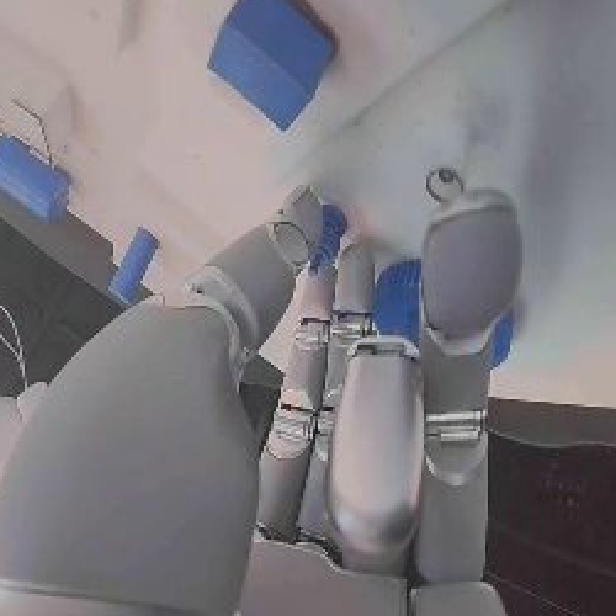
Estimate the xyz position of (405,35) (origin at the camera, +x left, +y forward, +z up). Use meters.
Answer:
(-0.022, 0.061, 0.044)

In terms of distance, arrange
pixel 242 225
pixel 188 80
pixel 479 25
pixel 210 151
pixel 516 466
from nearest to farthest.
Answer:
pixel 479 25 < pixel 188 80 < pixel 210 151 < pixel 242 225 < pixel 516 466

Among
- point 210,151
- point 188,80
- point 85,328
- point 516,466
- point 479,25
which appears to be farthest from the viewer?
point 85,328

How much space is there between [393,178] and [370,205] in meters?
0.02

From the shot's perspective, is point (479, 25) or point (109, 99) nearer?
point (479, 25)

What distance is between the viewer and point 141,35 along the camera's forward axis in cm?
8.4

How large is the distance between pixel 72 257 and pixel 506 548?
3.180ft

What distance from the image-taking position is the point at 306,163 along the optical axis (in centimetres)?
11.4

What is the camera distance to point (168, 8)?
2.96 inches

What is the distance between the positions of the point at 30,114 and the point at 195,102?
0.08 meters

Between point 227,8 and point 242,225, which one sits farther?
point 242,225

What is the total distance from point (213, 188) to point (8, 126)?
5.26 inches

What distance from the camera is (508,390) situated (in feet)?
0.59

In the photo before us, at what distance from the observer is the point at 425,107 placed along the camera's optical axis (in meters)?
0.08

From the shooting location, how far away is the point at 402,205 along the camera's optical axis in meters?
0.11

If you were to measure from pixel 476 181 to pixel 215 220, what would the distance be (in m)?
0.12

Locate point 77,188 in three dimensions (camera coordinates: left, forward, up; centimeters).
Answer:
(16.5, 20.3, 7.6)

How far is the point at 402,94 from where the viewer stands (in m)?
0.08

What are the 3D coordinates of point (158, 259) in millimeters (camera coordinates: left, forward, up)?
(104, 219, 29)

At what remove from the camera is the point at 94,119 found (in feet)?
0.42

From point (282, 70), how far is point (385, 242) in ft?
0.27

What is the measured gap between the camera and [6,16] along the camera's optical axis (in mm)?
79

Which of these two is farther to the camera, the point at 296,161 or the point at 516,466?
the point at 516,466
